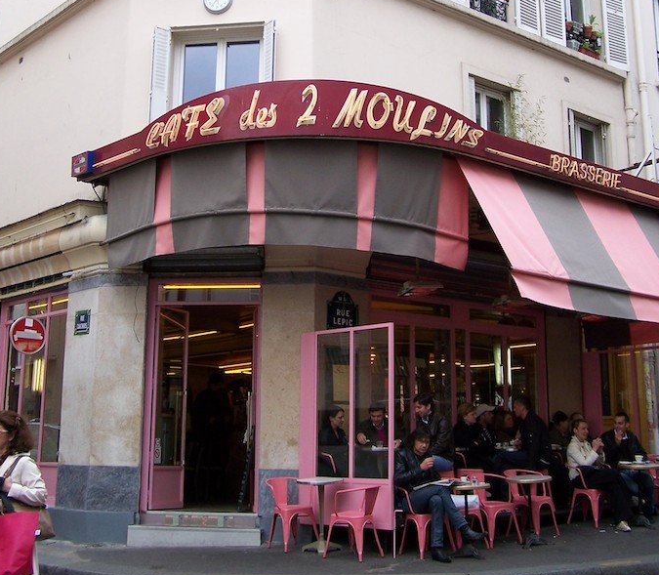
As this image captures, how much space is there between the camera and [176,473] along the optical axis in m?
9.87

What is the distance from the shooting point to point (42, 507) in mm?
4758

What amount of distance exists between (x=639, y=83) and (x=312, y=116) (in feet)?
25.6

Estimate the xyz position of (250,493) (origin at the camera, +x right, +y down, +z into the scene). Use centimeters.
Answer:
(-95, 249, 968)

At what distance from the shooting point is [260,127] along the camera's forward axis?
816 centimetres

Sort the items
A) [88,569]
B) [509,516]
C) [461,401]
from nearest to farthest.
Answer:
[88,569] → [509,516] → [461,401]

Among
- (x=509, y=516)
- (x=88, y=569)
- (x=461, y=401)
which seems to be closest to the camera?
(x=88, y=569)

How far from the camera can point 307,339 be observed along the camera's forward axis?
9335mm

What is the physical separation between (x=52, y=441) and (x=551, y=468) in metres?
6.47

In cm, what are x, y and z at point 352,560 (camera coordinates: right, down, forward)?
(23, 274, 805)

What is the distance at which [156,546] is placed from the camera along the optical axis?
910cm

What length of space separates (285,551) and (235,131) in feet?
14.6

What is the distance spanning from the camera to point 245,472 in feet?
31.5

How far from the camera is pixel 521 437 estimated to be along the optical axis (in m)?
9.84

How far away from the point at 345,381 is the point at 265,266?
5.60 ft

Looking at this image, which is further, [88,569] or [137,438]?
[137,438]

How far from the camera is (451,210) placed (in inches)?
341

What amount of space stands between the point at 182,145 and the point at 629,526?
22.6 ft

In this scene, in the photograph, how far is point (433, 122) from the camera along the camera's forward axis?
8.45m

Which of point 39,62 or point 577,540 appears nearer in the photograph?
point 577,540

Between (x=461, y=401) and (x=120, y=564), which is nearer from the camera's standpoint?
(x=120, y=564)

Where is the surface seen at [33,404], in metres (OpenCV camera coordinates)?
(-4.10, 1.62, 11.11)

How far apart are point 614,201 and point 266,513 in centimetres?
596
